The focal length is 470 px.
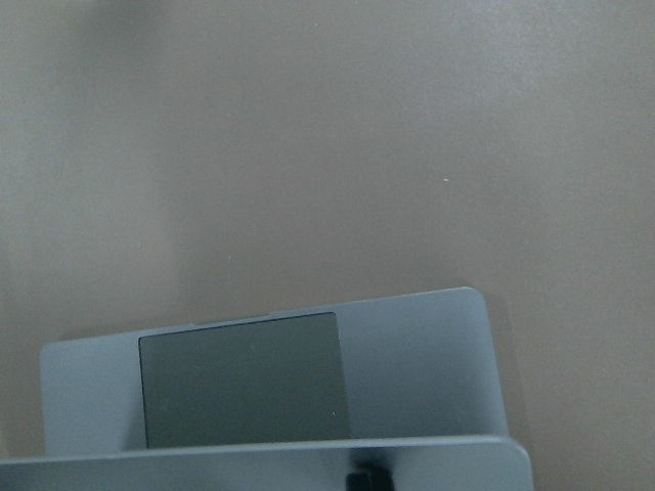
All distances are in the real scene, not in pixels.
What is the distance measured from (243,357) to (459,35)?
0.219 metres

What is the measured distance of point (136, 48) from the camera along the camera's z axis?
31.6cm

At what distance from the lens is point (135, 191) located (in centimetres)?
30.8

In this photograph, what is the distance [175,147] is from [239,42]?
78mm

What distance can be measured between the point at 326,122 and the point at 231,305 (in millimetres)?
122

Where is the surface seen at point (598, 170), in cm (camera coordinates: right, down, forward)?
(13.5, -3.7, 23.8)

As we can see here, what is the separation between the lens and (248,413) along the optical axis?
27.0cm

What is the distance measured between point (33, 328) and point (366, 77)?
27.5 cm

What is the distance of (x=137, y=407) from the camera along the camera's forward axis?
29.0 centimetres

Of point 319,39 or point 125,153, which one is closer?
point 319,39

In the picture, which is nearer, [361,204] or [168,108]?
[361,204]

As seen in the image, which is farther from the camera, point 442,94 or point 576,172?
point 442,94

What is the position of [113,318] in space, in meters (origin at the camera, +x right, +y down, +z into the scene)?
(-0.139, 0.048, 0.305)

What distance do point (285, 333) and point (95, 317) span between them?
13.3cm

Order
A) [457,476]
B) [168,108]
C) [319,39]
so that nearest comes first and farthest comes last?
1. [457,476]
2. [319,39]
3. [168,108]

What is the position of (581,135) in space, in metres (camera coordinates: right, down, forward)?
(0.129, -0.055, 0.241)

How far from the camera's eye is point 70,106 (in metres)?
0.327

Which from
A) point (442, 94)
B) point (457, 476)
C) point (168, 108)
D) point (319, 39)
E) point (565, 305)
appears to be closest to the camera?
point (457, 476)

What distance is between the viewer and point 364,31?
275mm

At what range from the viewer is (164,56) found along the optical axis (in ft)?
1.016

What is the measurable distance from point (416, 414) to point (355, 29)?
218mm

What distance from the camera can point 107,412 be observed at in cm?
29.4

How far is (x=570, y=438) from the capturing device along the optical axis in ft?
0.761
